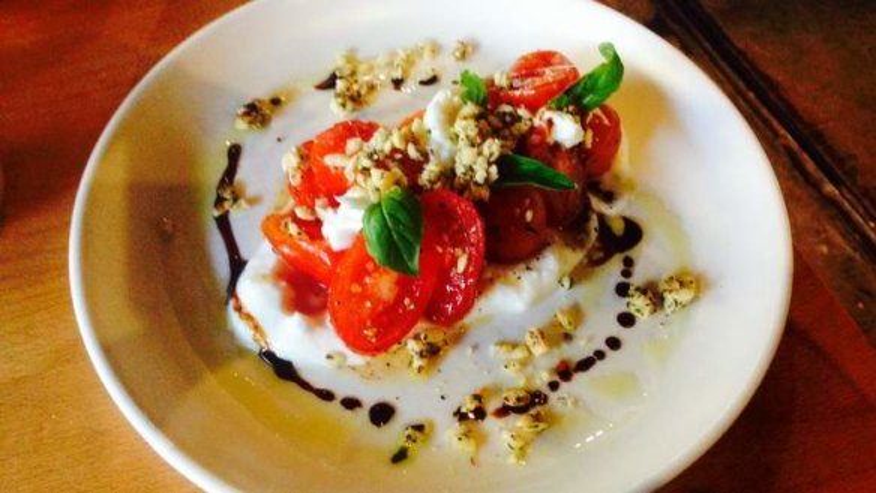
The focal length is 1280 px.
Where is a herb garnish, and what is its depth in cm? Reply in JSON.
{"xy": [395, 231], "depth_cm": 36.7}
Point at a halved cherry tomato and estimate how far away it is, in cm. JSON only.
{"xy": [453, 253], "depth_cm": 38.9}
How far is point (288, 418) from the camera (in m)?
0.376
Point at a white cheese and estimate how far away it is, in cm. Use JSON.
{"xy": [443, 123], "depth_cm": 39.9}
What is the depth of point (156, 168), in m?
0.430
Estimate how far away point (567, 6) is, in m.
0.457
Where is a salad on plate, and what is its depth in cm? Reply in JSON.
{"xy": [453, 249], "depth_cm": 38.9}
